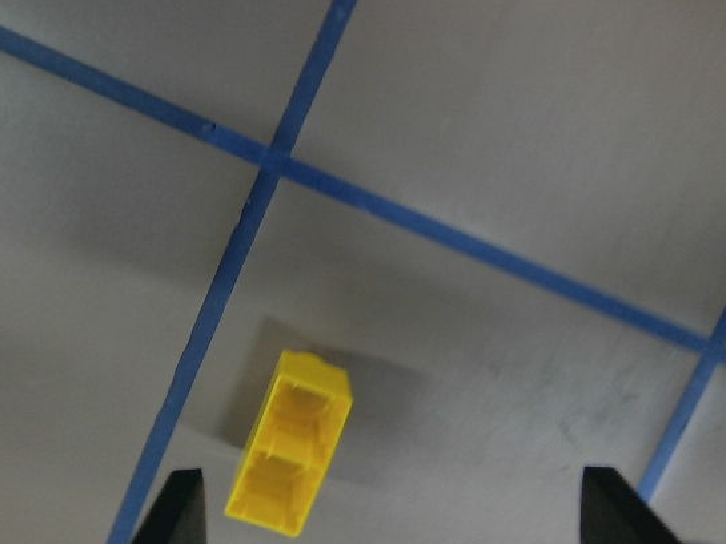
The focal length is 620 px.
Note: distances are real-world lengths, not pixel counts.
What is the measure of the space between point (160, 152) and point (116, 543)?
19.1cm

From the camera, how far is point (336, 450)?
30.7 cm

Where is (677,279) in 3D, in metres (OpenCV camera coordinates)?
(0.157, 0.004, 0.312)

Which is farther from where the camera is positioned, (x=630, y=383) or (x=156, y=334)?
(x=630, y=383)

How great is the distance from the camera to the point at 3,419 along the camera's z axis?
0.287 meters

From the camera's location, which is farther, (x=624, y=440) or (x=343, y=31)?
(x=624, y=440)

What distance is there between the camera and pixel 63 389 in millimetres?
288

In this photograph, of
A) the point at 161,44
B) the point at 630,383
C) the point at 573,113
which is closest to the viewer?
the point at 161,44

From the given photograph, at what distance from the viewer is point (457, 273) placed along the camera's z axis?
300 mm

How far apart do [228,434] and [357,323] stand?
0.082 metres

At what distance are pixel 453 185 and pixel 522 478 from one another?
154 mm

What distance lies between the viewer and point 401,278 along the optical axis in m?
0.298

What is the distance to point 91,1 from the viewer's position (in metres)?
0.264

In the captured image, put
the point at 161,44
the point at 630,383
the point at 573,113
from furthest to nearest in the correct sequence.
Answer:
1. the point at 630,383
2. the point at 573,113
3. the point at 161,44

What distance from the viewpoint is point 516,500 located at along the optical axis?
1.054 ft

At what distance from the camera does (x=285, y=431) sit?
261mm

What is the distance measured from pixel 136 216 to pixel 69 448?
0.382ft

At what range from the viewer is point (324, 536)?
31.3cm

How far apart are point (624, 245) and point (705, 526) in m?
0.159

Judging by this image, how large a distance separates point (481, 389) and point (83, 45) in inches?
9.65

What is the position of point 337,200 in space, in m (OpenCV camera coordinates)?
(-0.012, -0.034, 0.289)

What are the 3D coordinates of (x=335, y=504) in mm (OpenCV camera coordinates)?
(-14, 116, 311)

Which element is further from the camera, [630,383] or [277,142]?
[630,383]
